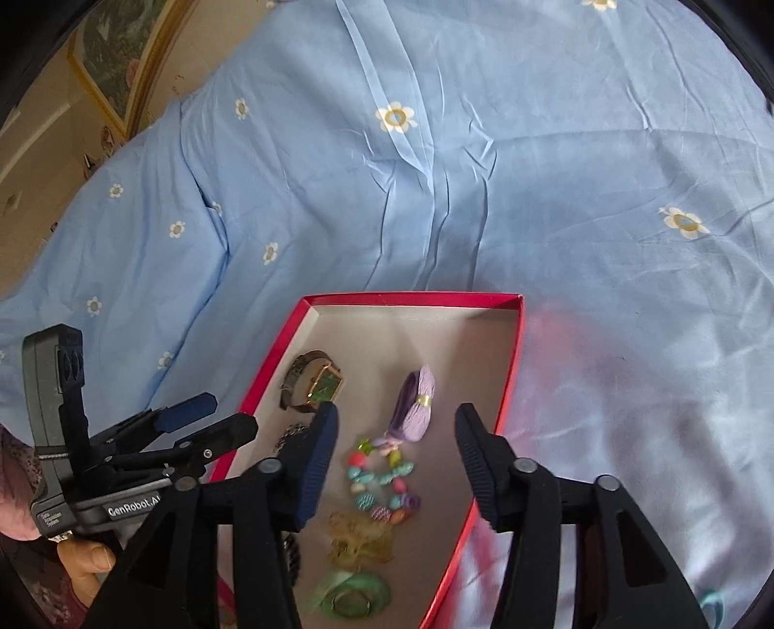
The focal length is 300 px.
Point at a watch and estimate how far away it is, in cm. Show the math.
Position in the image: (326, 381)
Edges: (296, 410), (327, 355)
Size in pixels = sqrt((327 - 296)^2 + (410 - 355)^2) = 63 px
Actual size ≈ 5.3 cm
Distance = focal length * actual size / size in pixels = 300 * 5.3 / 63 = 25.2 cm
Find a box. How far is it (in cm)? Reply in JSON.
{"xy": [377, 337], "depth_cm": 24.6}
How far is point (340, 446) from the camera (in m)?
0.20
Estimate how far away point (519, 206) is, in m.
0.25
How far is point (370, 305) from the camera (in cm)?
25.4
